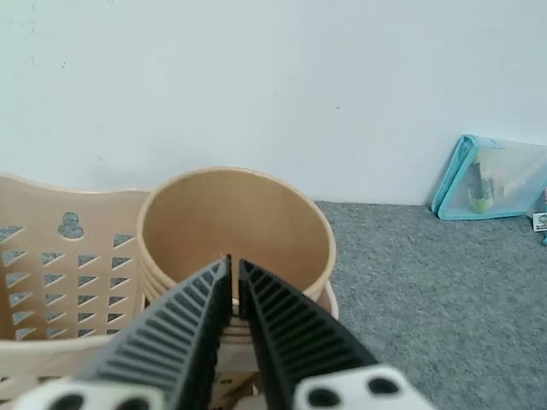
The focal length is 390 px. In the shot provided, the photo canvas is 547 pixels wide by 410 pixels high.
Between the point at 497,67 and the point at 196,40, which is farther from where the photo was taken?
the point at 497,67

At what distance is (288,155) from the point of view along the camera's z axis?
51.6cm

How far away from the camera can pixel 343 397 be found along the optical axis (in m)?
0.070

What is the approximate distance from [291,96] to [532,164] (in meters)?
0.420

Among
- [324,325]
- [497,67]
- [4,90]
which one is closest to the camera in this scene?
[324,325]

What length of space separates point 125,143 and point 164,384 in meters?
0.422

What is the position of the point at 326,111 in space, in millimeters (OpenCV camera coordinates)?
(67, -120, 483)

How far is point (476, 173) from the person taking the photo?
23.38 inches

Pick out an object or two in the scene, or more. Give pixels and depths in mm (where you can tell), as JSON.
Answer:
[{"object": "blue pouch", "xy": [500, 179], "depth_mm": 617}, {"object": "stacked cups", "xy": [236, 226]}]

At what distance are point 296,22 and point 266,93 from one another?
8.2 cm

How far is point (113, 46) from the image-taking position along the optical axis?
38.1 cm

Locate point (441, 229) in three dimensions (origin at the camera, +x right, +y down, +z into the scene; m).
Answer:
(0.254, 0.033, 0.584)

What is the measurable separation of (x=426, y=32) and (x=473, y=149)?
20.5 cm

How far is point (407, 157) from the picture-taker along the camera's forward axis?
563mm

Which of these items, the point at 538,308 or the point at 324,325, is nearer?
the point at 324,325

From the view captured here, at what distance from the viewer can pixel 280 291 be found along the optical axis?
0.359ft

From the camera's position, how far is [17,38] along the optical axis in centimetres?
35.9

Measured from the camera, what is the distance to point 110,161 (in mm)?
467
